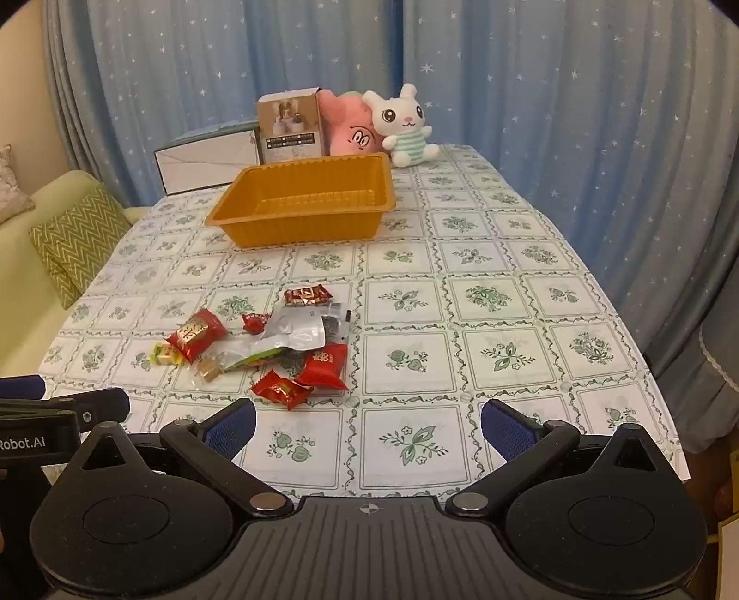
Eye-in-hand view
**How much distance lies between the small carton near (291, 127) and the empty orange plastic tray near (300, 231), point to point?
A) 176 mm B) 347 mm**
B)

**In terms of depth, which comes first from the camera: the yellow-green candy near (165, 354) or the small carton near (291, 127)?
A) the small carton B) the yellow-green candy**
B)

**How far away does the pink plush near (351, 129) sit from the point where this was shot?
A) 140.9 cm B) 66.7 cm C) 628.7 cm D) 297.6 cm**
B)

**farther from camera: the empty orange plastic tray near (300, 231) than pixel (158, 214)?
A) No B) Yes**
A)

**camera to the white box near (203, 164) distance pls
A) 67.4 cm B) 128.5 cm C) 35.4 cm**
A)

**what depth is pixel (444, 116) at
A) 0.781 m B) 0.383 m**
A)

